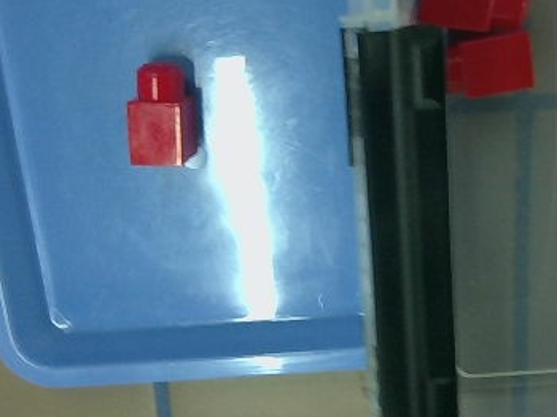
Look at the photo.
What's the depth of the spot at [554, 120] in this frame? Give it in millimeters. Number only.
423
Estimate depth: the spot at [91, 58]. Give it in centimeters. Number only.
44.8
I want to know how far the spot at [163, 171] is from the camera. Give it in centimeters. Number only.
46.3
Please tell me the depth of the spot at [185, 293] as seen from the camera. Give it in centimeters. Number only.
48.6
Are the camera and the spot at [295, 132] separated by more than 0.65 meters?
Nope
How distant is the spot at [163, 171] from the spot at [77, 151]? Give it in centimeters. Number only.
5.3
